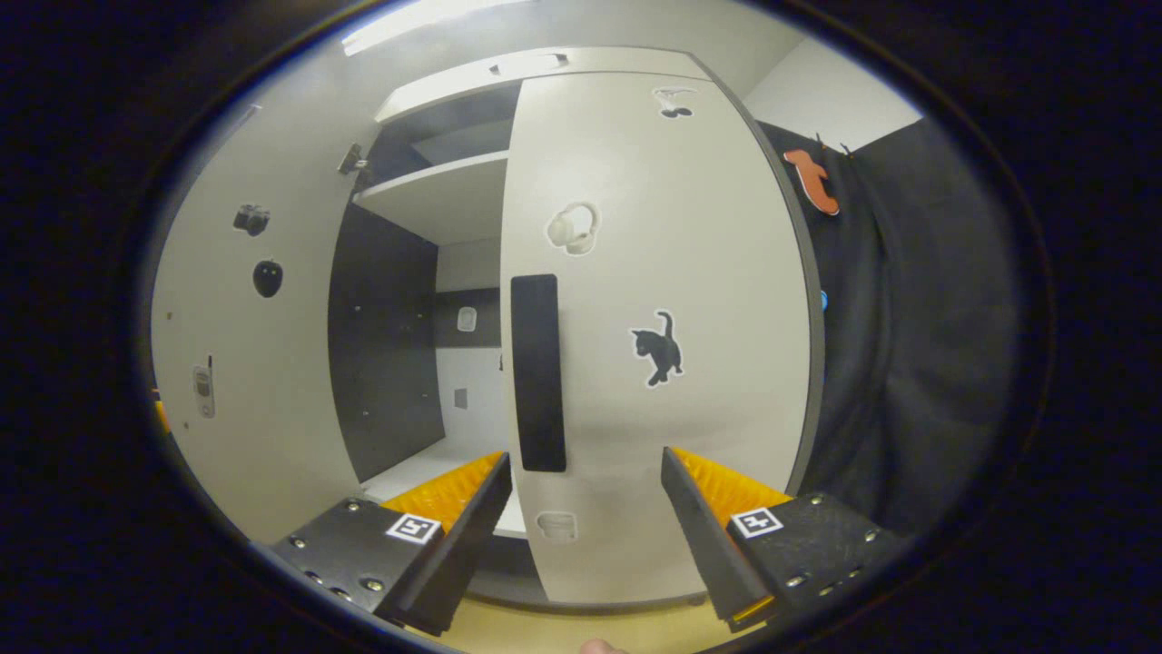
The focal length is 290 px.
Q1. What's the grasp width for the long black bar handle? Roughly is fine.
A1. about 3cm

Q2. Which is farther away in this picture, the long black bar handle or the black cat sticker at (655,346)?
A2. the black cat sticker

